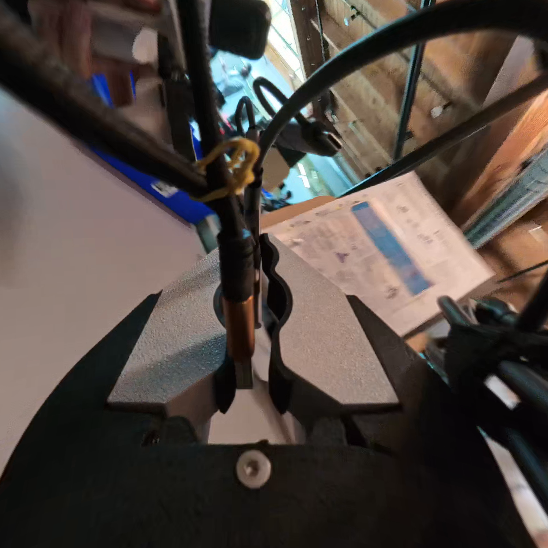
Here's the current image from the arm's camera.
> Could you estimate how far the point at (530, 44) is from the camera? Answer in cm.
Approx. 154.5 centimeters.
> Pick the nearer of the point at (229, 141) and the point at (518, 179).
The point at (229, 141).
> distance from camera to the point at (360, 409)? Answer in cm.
Approx. 6.6 centimeters.
